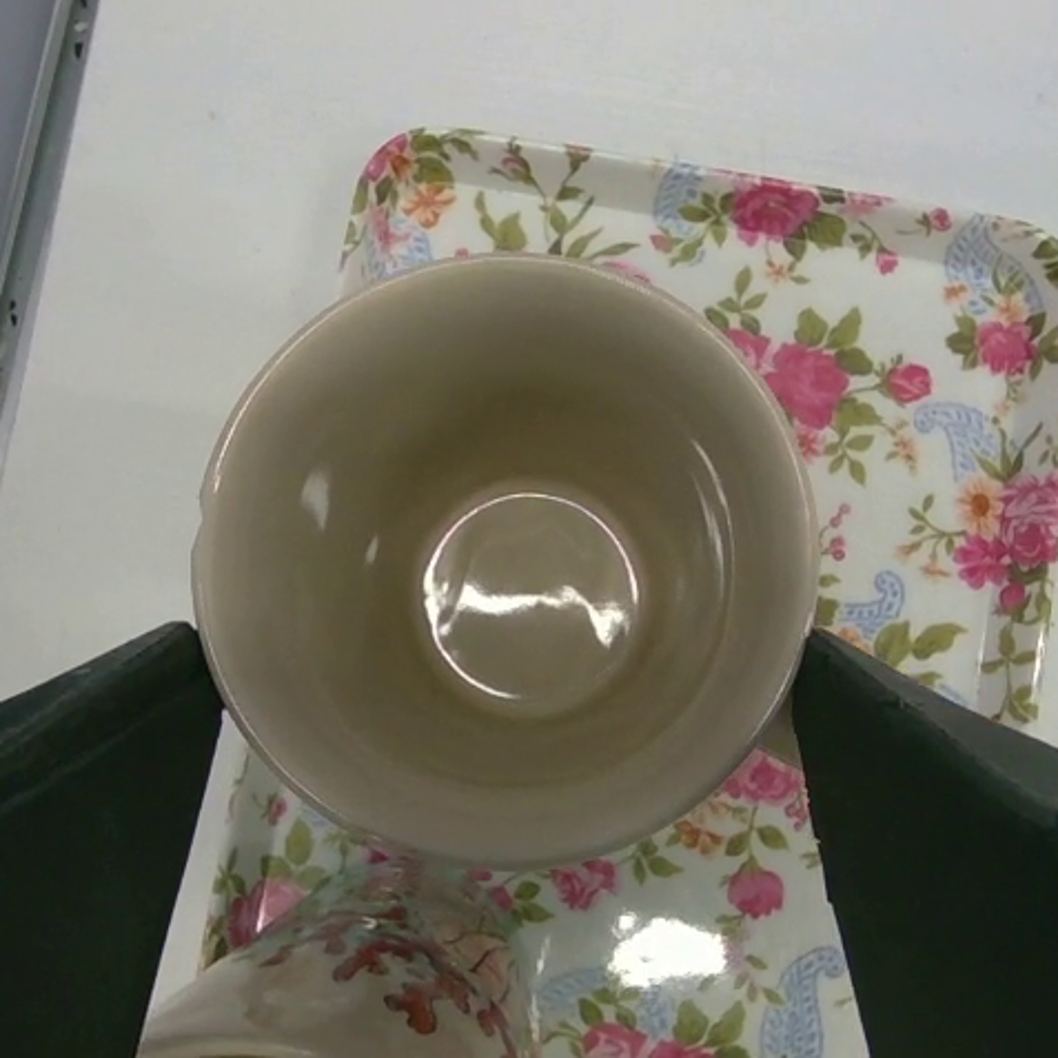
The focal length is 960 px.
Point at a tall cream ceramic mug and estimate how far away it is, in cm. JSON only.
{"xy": [506, 557], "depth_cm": 15.5}
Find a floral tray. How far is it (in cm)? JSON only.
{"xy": [899, 309], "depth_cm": 28.6}
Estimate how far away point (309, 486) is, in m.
0.14
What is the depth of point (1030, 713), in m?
0.26
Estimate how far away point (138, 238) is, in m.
0.30
